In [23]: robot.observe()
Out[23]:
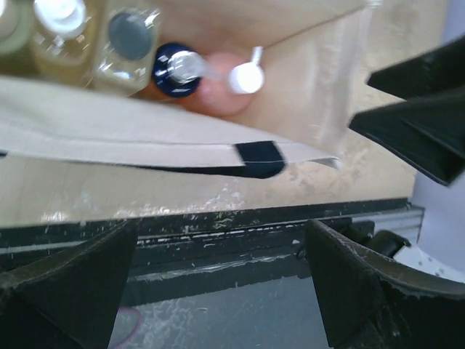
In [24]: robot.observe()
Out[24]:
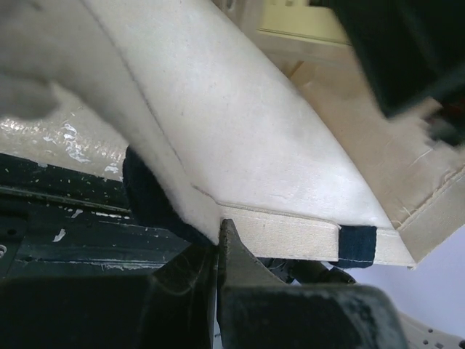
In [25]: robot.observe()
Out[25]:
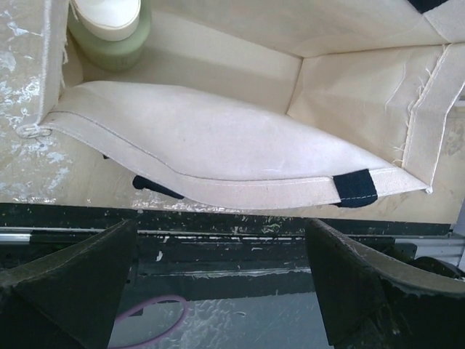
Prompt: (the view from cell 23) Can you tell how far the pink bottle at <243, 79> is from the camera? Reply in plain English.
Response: The depth of the pink bottle at <243, 79> is 28.6 cm.

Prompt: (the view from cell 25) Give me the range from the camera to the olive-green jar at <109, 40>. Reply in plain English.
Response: The olive-green jar at <109, 40> appears at a camera distance of 22.9 cm.

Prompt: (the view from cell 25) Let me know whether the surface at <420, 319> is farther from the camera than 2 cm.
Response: Yes

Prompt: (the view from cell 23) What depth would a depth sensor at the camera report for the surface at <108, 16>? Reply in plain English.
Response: Seen from the camera, the surface at <108, 16> lies at a depth of 22.7 cm.

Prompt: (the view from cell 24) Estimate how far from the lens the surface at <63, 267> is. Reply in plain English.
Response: The surface at <63, 267> appears at a camera distance of 29.3 cm.

